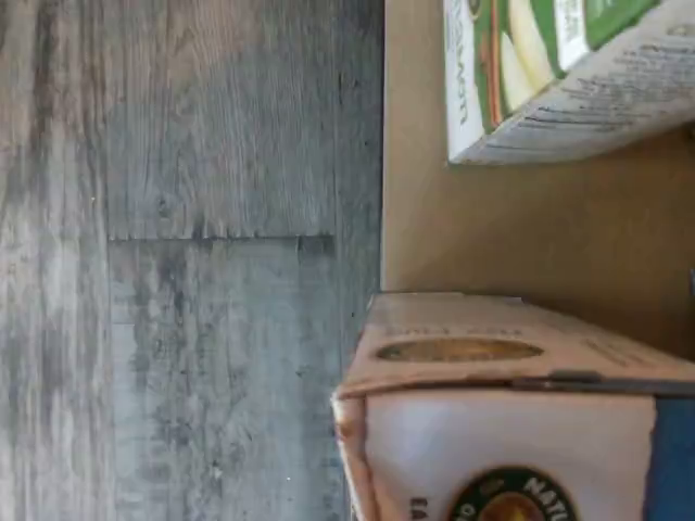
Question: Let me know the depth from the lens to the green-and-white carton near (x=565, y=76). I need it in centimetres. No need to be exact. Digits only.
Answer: 15

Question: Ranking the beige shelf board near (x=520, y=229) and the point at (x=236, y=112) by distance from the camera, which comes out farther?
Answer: point at (x=236, y=112)

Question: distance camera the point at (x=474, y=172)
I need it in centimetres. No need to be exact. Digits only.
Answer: 30

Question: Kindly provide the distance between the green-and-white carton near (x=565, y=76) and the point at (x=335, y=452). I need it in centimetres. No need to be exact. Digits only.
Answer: 29

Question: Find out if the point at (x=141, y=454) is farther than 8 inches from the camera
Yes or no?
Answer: yes

